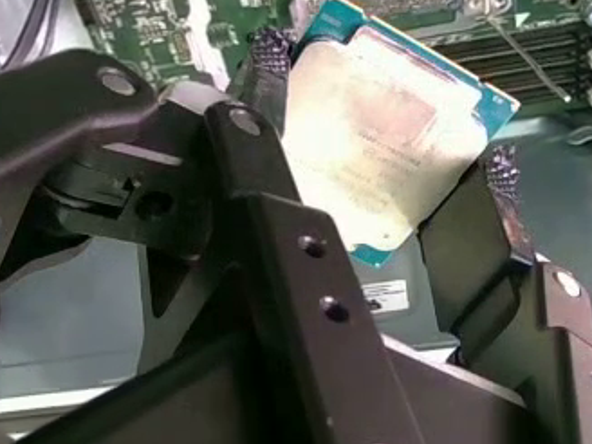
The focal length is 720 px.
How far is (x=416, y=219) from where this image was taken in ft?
0.510

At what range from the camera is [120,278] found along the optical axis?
321 mm

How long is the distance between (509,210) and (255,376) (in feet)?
0.254

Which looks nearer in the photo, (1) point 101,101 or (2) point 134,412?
(2) point 134,412

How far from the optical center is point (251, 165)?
0.100 meters

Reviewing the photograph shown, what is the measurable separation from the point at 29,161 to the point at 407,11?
261 mm

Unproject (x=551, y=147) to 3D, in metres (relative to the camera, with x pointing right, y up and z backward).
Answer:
(0.122, 0.036, -0.338)

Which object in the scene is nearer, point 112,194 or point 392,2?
point 112,194

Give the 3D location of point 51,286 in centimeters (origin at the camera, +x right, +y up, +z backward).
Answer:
(-11.0, -2.9, -32.9)

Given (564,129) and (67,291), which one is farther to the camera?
(564,129)

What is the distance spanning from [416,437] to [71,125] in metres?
0.056

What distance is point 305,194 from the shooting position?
0.500 feet

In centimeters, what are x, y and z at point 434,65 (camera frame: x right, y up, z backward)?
(2.6, 3.0, -13.5)

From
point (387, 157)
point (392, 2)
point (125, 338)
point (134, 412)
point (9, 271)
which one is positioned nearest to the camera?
point (134, 412)

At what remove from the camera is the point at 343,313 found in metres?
0.080

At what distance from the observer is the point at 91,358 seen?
27.6cm

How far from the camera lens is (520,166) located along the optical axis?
1.087 feet

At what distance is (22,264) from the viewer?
0.317 ft

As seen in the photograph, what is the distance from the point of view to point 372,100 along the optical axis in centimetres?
13.7

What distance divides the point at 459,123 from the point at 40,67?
0.079 m

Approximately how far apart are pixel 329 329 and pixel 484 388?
2.7 cm

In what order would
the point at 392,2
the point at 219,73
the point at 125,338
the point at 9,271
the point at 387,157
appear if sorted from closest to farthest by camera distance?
1. the point at 9,271
2. the point at 387,157
3. the point at 125,338
4. the point at 392,2
5. the point at 219,73
